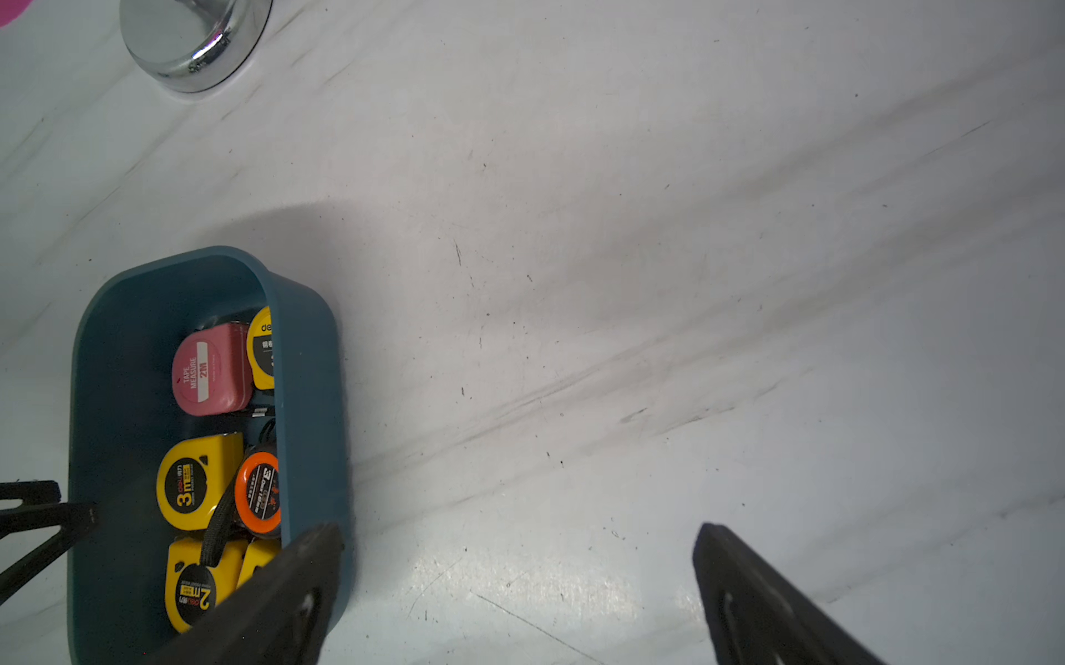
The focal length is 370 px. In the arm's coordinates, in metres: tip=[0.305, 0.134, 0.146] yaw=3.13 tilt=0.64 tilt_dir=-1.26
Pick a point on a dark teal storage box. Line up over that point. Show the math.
Dark teal storage box: pixel (205, 287)
Going straight down, the gripper lands at: (570, 456)
Gap right in the picture ≈ -0.254 m
Gap up in the picture ≈ 0.103 m
Picture right, in the arm's axes = (cos(yaw), sin(yaw)) = (cos(3.13), sin(3.13)) = (-1.000, 0.012)
Picture up, in the arm's axes = (-sin(yaw), cos(yaw)) = (-0.012, -1.000)
Move = gap right × picture right + gap up × picture up = -0.254 × (-1.000, 0.012) + 0.103 × (-0.012, -1.000) = (0.253, -0.106) m
Goal = tip + move = (0.305, 0.134) + (0.253, -0.106) = (0.558, 0.028) m
Distance to move = √(0.253² + (-0.106)²) = 0.274 m
Lined up before the move (within 0.02 m)? 0.274 ≥ 0.02, so no
